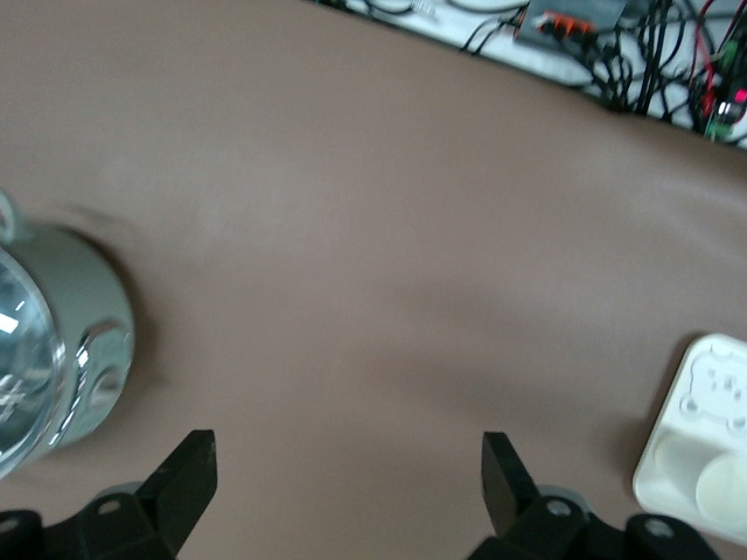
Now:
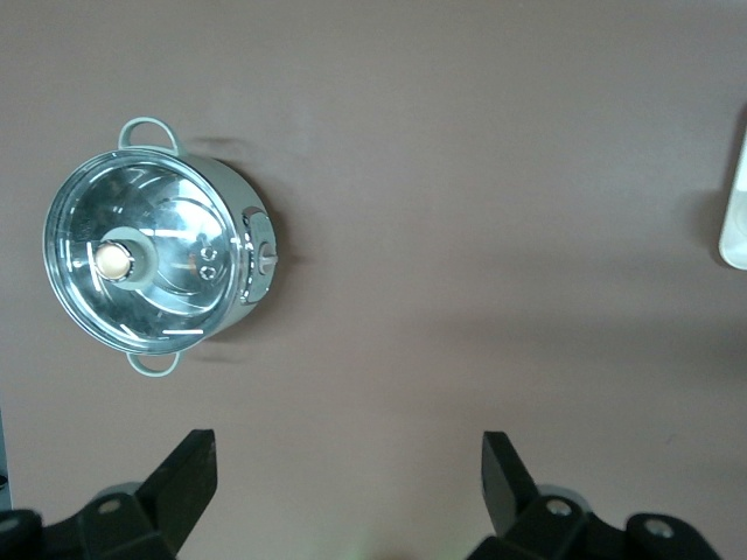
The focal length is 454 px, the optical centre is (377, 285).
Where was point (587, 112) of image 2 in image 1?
[528, 301]
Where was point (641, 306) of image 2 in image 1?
hidden
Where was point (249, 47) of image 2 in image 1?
[167, 121]
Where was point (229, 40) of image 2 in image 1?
[145, 106]
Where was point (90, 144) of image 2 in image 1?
out of view
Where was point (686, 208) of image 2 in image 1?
[609, 429]
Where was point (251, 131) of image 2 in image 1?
[143, 216]
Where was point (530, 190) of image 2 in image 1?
[450, 369]
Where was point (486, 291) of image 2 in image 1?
[375, 470]
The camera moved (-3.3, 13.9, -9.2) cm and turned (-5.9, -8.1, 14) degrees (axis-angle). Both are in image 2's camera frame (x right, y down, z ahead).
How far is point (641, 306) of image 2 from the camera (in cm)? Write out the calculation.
Same point in image 1: hidden, so can't triangulate
Estimated depth ≈ 61.7 cm
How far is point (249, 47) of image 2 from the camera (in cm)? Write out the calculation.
Same point in image 1: (167, 121)
Lens distortion: small
Corrected for the turn = (167, 121) rotated by (5.9, 8.1, -14) degrees = (197, 126)
Parallax in y = 126 − 47 = 79 px
Pixels from centre = 126 − 285 = -159 px
Depth = (focal length × move down − pixels from centre × move ahead) / parallax = (454 × 13.9 − (-159) × (-9.2)) / 79 = (6310.6 − 1462.8) / 79 = 4847.8 / 79 = 61.4 cm
